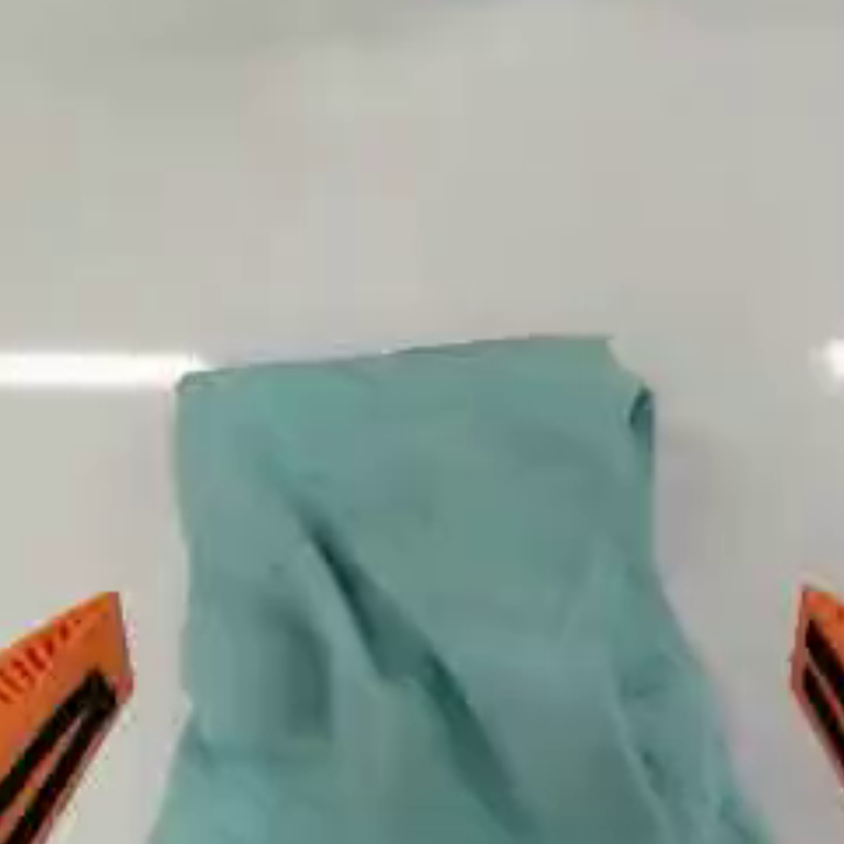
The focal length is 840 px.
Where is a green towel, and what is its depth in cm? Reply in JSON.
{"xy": [453, 817], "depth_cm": 25.1}
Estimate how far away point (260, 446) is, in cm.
30.4
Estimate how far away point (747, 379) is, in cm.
31.6
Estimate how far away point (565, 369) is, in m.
0.300
